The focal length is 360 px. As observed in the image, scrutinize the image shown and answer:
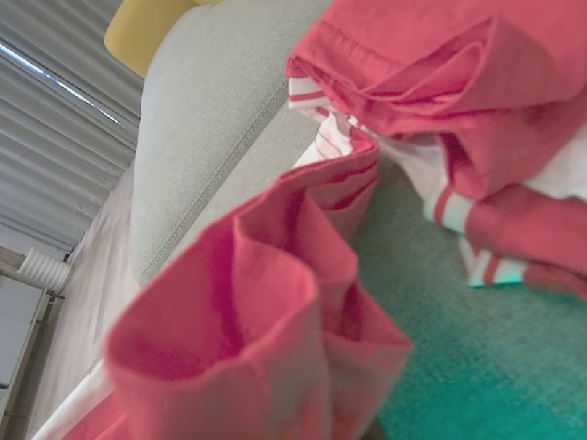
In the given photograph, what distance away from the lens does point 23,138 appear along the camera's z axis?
3.138 metres

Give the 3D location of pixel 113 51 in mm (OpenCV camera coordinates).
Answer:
(-1175, -1096, 2402)

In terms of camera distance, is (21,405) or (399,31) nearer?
(399,31)

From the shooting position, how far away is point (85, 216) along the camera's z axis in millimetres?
3584

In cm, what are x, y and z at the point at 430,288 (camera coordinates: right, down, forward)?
(4.3, 2.2, 11.2)

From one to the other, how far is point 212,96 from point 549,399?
55.4 centimetres

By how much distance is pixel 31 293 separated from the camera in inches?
99.48

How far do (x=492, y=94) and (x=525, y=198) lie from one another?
28mm

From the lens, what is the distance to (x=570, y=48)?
8.5cm

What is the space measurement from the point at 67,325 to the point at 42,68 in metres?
2.148

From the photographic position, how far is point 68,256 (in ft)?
12.009

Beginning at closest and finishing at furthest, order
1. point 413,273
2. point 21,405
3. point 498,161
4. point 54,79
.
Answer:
point 498,161 < point 413,273 < point 21,405 < point 54,79

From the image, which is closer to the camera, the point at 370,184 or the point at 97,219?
the point at 370,184

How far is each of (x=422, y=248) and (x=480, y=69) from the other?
57 millimetres

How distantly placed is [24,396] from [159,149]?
7.943 ft

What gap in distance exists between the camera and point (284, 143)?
0.255m

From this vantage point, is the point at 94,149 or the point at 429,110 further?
the point at 94,149

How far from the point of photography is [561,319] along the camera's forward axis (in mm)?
85

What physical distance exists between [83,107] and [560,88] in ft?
12.353

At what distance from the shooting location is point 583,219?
8.1 cm

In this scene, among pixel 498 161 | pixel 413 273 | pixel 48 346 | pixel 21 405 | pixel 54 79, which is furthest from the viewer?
pixel 54 79

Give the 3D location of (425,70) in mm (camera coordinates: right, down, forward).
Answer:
(38, -43, 107)

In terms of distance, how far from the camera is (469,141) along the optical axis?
0.301ft
